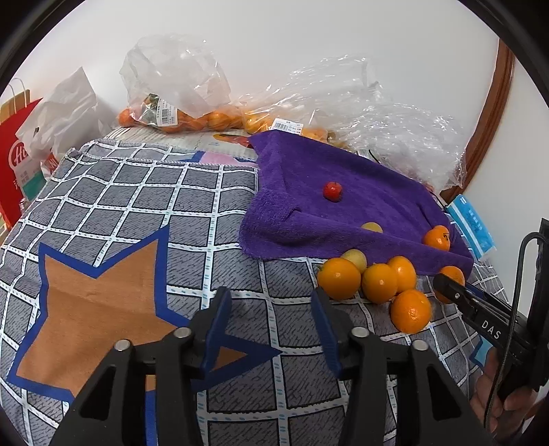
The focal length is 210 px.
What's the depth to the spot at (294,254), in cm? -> 16.9 centimeters
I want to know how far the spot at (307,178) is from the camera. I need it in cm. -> 26.8 centimeters
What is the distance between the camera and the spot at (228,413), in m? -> 0.079 meters
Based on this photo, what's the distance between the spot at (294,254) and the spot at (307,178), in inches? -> 5.4 inches
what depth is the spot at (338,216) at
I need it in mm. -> 230 millimeters
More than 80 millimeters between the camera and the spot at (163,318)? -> yes
